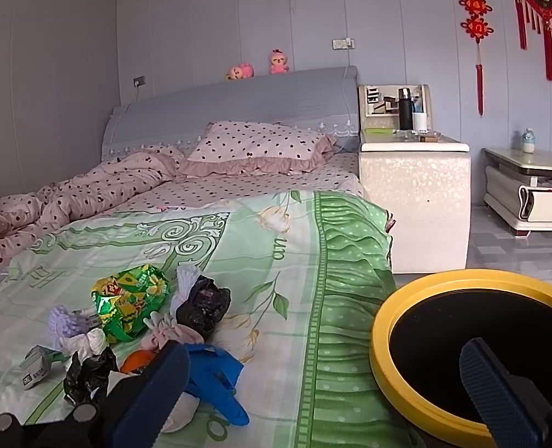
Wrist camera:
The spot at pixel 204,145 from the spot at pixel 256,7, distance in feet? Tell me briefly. My estimate is 4.1 ft.
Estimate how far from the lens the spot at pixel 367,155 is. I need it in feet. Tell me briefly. Somewhere near 4.2 ft.
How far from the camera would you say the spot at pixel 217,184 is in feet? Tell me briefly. The spot at pixel 217,184 sits about 5.6 ft away.
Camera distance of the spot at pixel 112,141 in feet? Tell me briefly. Roughly 8.1 ft from the viewpoint.
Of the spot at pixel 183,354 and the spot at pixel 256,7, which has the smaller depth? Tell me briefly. That would be the spot at pixel 183,354.
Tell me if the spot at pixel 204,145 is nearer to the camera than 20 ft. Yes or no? yes
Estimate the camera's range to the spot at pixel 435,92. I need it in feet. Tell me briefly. About 6.9 ft.
